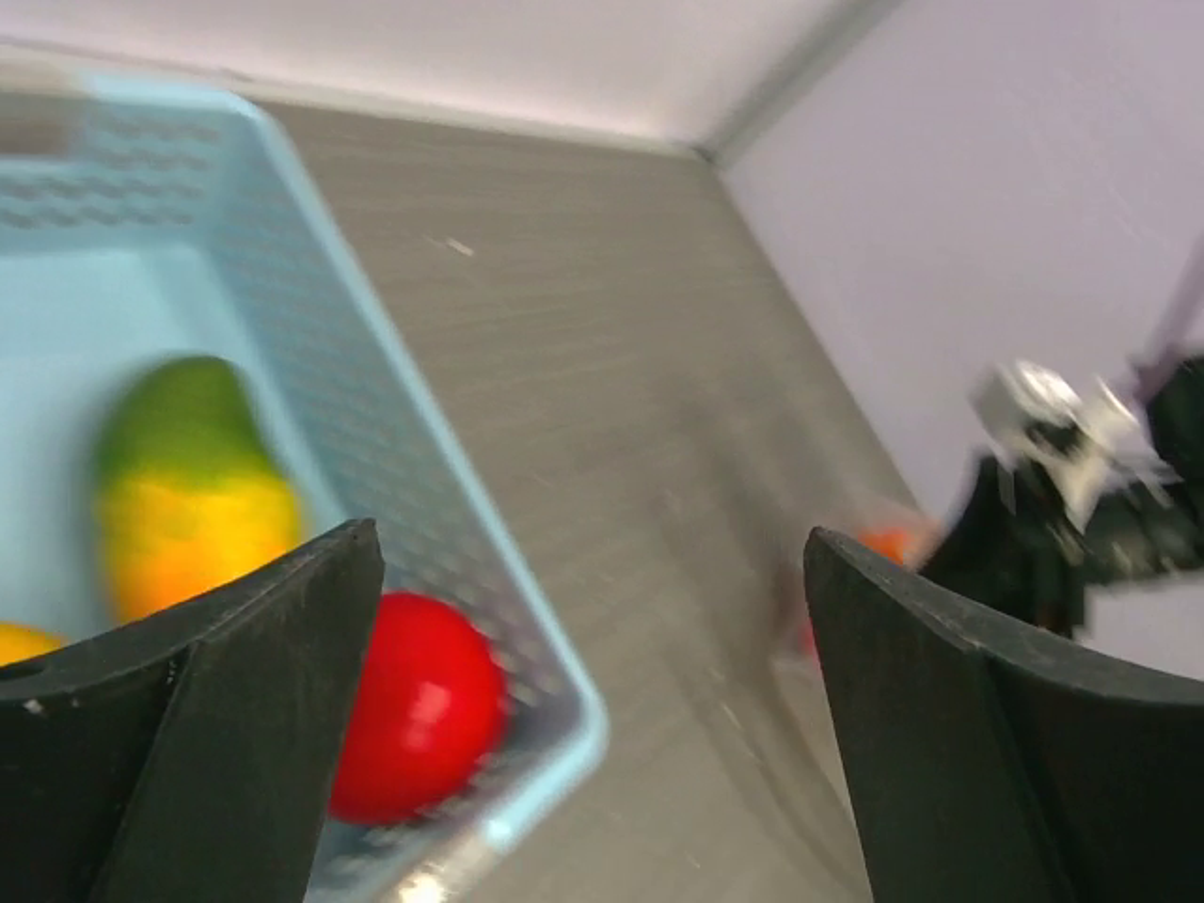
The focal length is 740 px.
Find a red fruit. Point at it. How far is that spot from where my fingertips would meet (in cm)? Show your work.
Where the fingertips would meet: at (591, 538), depth ~ 14.9 cm
Red fruit: at (427, 715), depth ~ 23.5 cm
Ahead = object depth - fingertip depth = 23.5 - 14.9 = 8.6 cm
Right of the fingertips ~ -5.4 cm
Down from the fingertips ~ 6.7 cm
Distance = sqrt(ahead**2 + right**2 + down**2) = sqrt(8.6**2 + (-5.4)**2 + 6.7**2) = 12.2 cm
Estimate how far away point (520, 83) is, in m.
0.57
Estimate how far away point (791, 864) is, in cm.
40.1
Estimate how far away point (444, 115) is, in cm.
51.7
